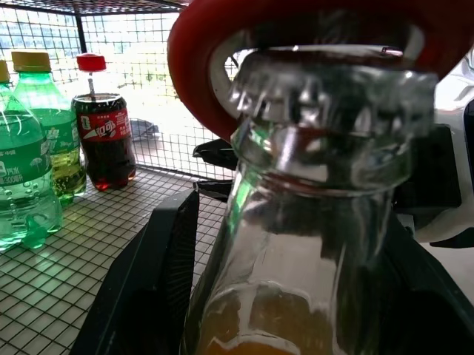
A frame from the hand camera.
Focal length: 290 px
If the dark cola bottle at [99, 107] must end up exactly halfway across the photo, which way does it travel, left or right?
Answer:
right
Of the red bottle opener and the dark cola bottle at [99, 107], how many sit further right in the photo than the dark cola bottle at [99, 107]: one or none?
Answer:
one
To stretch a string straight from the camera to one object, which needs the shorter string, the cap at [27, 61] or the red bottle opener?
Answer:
the red bottle opener
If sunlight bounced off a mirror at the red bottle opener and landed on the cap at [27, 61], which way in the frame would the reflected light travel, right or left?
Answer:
left
